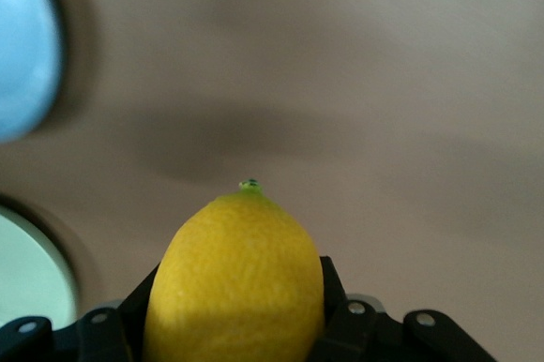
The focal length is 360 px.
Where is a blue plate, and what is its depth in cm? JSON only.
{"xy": [13, 19], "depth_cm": 28.6}
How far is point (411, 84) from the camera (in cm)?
25.9
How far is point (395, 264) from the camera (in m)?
0.31
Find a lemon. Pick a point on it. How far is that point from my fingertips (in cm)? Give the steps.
Where the fingertips would meet: pixel (244, 270), depth ≈ 16.4 cm
Lemon: pixel (235, 295), depth ≈ 10.0 cm
Forward = object depth − fingertip depth = 10.0 − 16.4 = -6.4 cm
Right of the fingertips ≈ 0.2 cm
Down from the fingertips ≈ -1.6 cm
Straight-line distance = √(forward² + right² + down²) = √((-6.4)² + 0.2² + (-1.6)²) = 6.6 cm
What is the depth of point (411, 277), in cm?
31.5
